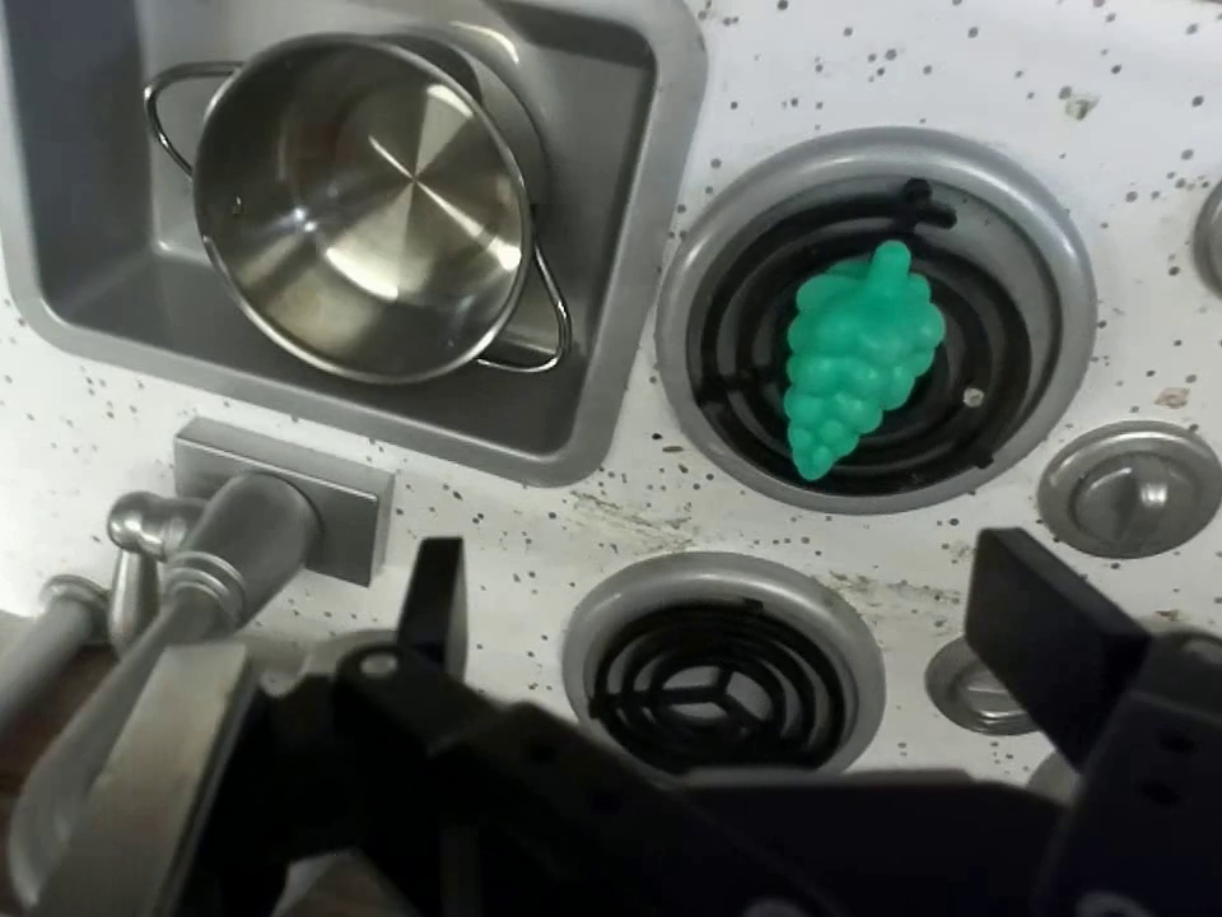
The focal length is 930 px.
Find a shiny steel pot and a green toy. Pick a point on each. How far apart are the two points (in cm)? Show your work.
Shiny steel pot: pixel (369, 217), depth: about 38.0 cm
Green toy: pixel (859, 336), depth: about 26.1 cm
Offset in the image plane: about 17.3 cm
Depth offset = 38.0 - 26.1 = 11.9 cm
Distance = sqrt(offset in the image plane^2 + depth offset^2) = sqrt(17.3^2 + 11.9^2) = 21.0 cm
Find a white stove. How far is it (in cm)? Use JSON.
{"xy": [1146, 350], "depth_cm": 29.3}
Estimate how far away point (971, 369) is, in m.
0.295
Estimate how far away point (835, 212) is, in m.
0.286
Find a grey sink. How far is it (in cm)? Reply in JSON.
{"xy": [637, 293], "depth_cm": 32.4}
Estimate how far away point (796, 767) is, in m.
0.403
